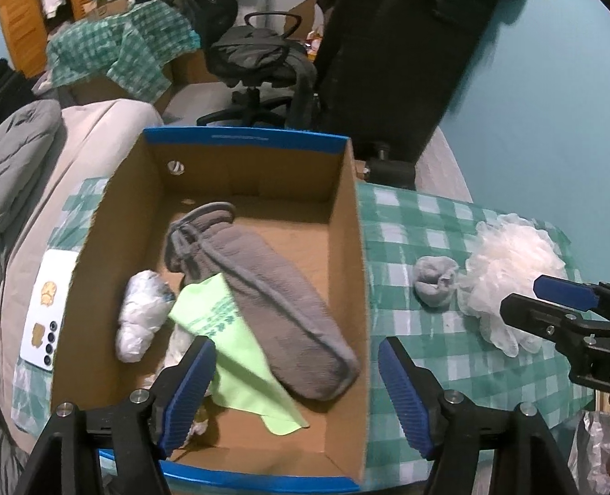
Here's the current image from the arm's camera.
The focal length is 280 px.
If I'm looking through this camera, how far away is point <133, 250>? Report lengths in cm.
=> 26.4
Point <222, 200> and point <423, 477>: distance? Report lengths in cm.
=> 41.3
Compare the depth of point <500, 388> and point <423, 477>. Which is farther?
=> point <500, 388>
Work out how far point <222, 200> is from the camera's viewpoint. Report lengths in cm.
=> 34.5
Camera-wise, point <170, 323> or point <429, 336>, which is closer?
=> point <170, 323>
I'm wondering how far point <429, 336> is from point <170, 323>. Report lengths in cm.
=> 28.7
